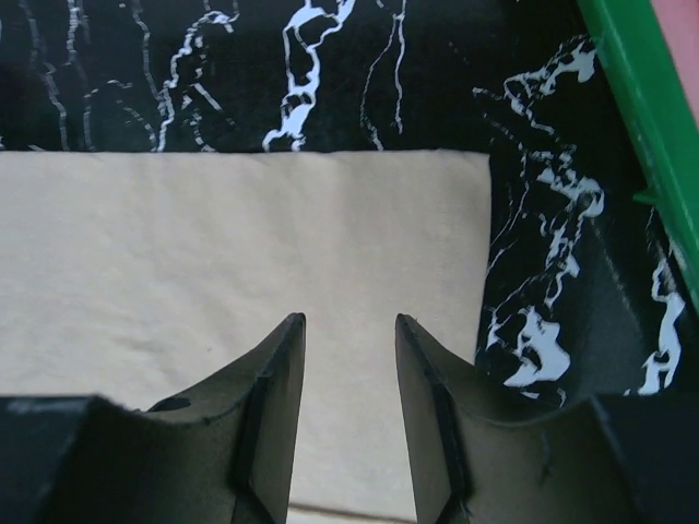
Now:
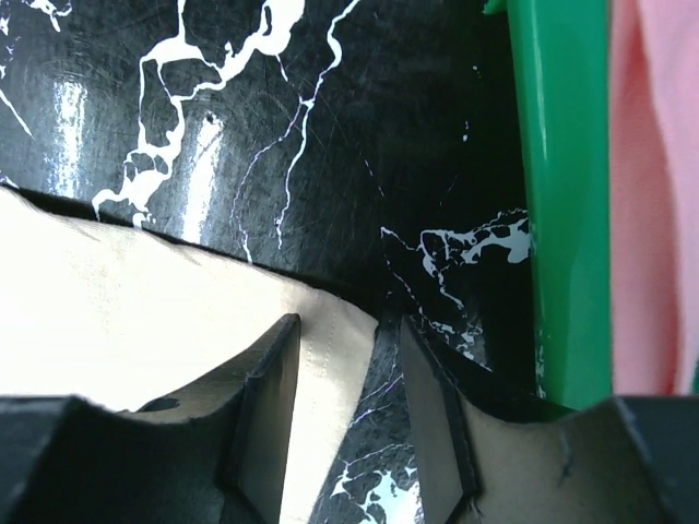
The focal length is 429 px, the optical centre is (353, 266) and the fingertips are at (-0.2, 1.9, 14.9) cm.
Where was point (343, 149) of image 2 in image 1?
[431, 40]
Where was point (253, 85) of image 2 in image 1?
[360, 19]
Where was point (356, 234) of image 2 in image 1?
[455, 100]
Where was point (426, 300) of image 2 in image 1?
[522, 136]
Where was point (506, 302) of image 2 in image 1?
[588, 116]
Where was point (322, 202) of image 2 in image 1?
[425, 85]
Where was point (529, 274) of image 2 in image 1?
[605, 85]
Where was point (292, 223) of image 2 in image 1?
[406, 109]
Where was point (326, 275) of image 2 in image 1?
[440, 140]
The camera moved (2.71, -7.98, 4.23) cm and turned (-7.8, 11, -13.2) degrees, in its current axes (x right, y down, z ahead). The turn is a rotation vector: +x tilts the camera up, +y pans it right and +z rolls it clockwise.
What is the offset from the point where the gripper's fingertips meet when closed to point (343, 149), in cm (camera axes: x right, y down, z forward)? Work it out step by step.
Match in image 1: (431, 40)
Lens distortion: small
With the camera's turn undone = (431, 40) rotated by (7.8, -11, 13.2) degrees = (410, -16)
Shift in y = -16 - 149 = -165 px
Pixels from centre = -16 - 266 = -282 px
Depth = (focal length * move down - pixels from centre * move ahead) / shift = (429 * (-7.98) - (-282) * 4.23) / (-165) = (-3423.42 - (-1192.86)) / (-165) = -2230.56 / (-165) = 13.5 cm
Right of the camera = (x - centre x) * depth / focal length = (343 - 353) * 13.5 / 429 = -0.3 cm
Down from the camera = (y - centre y) * depth / focal length = (149 - 266) * 13.5 / 429 = -3.7 cm
Offset = (right, down, depth) - fingertips = (-0.3, -3.7, 13.5) - (-0.2, 1.9, 14.9) = (-0.1, -5.6, -1.4) cm
If I closed now, would that point be between the fingertips? no
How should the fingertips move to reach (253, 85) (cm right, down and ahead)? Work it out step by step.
Match in image 1: (360, 19)
Lens distortion: small
With the camera's turn undone = (360, 19) rotated by (7.8, -11, 13.2) degrees = (344, -67)
Shift in y = -67 - 85 = -152 px
Pixels from centre = -67 - 266 = -333 px
Depth = (focal length * move down - pixels from centre * move ahead) / shift = (429 * (-7.98) - (-333) * 4.23) / (-152) = (-3423.42 - (-1408.59)) / (-152) = -2014.83 / (-152) = 13.3 cm
Right of the camera = (x - centre x) * depth / focal length = (253 - 353) * 13.3 / 429 = -3.1 cm
Down from the camera = (y - centre y) * depth / focal length = (85 - 266) * 13.3 / 429 = -5.6 cm
Offset = (right, down, depth) - fingertips = (-3.1, -5.6, 13.3) - (-0.2, 1.9, 14.9) = (-2.9, -7.5, -1.6) cm
If I closed now, would that point be between the fingertips? no
